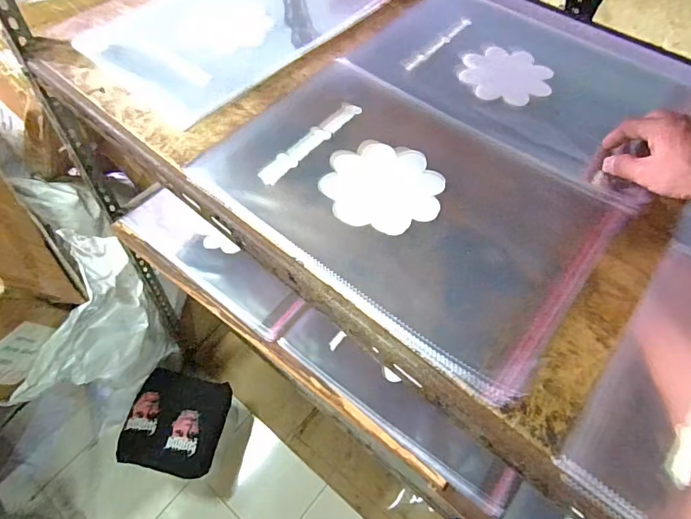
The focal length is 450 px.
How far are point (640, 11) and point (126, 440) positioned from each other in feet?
4.28

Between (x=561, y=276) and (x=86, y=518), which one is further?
(x=86, y=518)

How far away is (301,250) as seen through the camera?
0.43 meters

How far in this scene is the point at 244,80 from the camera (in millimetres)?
569

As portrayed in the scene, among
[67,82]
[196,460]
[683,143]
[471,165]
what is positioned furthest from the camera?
[196,460]

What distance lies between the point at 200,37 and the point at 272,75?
0.437 feet

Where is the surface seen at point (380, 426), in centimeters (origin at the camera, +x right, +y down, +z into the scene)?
(5.0, 23.9, 63.6)

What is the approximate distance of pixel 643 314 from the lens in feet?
1.43

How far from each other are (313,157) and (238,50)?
0.740 ft

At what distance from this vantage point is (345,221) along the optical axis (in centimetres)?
44.6

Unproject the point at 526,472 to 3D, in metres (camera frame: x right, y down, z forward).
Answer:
(0.141, 0.166, 0.349)

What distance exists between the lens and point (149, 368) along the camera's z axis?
3.772ft

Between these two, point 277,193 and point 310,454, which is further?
point 310,454

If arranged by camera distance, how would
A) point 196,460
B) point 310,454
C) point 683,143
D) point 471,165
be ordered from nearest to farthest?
point 683,143 → point 471,165 → point 196,460 → point 310,454

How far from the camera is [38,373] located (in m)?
0.94

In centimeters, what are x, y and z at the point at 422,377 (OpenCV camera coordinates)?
(6.5, 9.9, 37.3)

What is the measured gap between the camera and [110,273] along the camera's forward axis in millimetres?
1005

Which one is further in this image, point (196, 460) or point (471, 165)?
point (196, 460)

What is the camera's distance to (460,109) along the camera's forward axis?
0.54 meters

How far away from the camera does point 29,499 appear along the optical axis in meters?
1.20

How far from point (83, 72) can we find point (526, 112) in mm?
567

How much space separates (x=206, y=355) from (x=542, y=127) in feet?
3.92

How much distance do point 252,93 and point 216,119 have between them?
0.06 m
